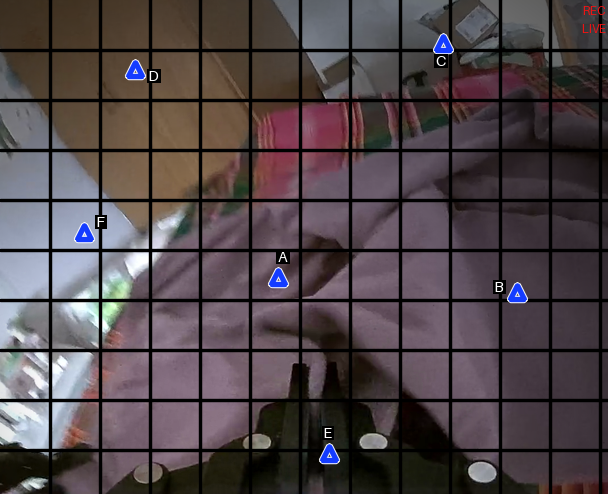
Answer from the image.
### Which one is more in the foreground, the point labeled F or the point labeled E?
The point labeled E.

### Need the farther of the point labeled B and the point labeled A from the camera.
The point labeled A.

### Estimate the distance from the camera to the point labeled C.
Roughly 1.066 meters.

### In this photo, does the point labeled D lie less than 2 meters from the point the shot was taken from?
Yep.

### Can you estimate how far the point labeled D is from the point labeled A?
Roughly 0.949 meters.

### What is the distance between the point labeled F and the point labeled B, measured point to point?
Roughly 1.496 meters.

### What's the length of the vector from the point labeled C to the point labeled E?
Roughly 1.377 meters.

